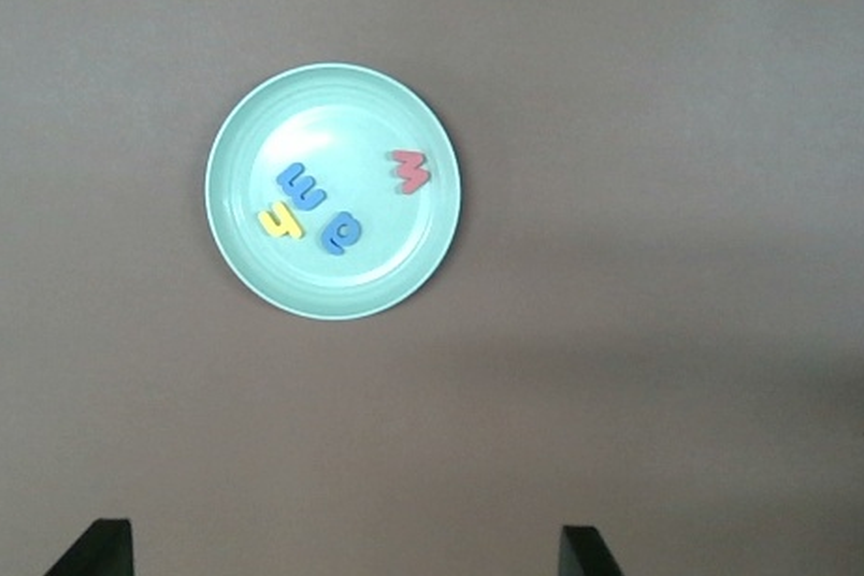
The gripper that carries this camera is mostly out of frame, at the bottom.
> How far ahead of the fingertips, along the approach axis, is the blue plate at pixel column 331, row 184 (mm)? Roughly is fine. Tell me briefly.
Roughly 428 millimetres ahead of the tips.
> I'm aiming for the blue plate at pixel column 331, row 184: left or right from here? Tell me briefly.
Left, that's it.
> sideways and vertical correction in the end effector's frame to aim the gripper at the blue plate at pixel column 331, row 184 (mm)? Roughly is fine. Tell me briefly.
You'd move 39 millimetres to the left and 107 millimetres up.
